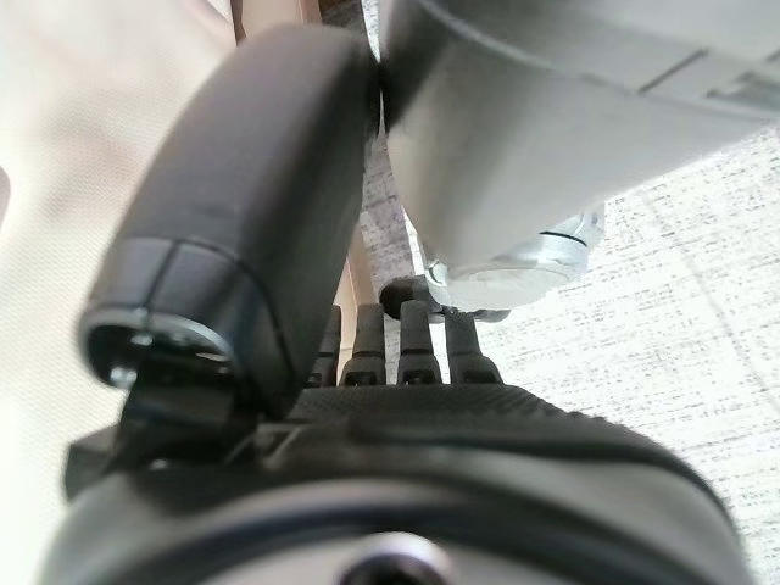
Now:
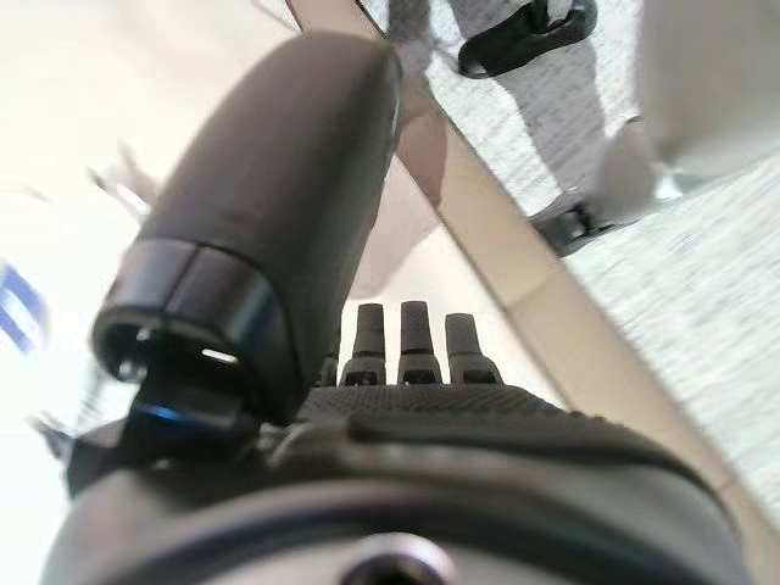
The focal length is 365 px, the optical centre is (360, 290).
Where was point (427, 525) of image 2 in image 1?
on the gripper
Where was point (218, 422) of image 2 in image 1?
on the gripper
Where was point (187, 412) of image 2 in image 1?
on the gripper
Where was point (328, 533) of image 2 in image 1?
on the gripper
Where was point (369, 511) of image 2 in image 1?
on the gripper
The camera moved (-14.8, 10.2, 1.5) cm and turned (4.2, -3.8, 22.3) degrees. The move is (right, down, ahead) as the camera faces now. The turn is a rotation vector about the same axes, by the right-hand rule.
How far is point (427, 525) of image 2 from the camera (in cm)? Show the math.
Match in image 1: it moves with the camera, so can't triangulate
Depth by eye ≈ 4.3 cm
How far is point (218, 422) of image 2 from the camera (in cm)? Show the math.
Match in image 1: it moves with the camera, so can't triangulate
Depth by eye ≈ 4.5 cm
